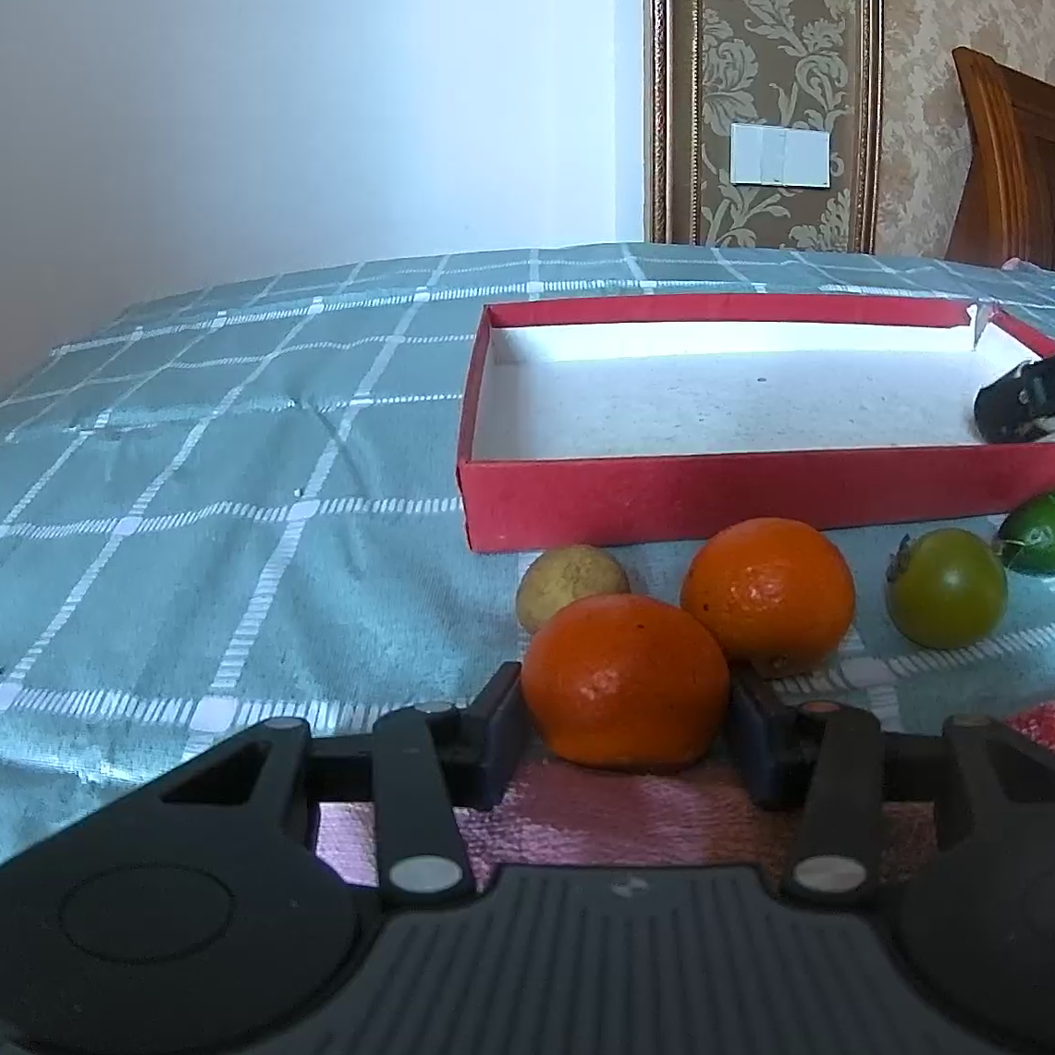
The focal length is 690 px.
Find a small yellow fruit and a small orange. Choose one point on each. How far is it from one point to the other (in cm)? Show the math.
Small yellow fruit: at (562, 577), depth: about 17.8 cm
Small orange: at (624, 677), depth: about 12.3 cm
Offset across the image: about 2.1 cm
Depth offset = 17.8 - 12.3 = 5.5 cm
Straight-line distance = sqrt(offset across the image^2 + depth offset^2) = sqrt(2.1^2 + 5.5^2) = 5.9 cm
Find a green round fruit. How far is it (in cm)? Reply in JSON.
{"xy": [948, 581], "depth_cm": 17.2}
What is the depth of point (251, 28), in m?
0.611
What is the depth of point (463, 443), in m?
0.222
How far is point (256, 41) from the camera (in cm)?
62.4
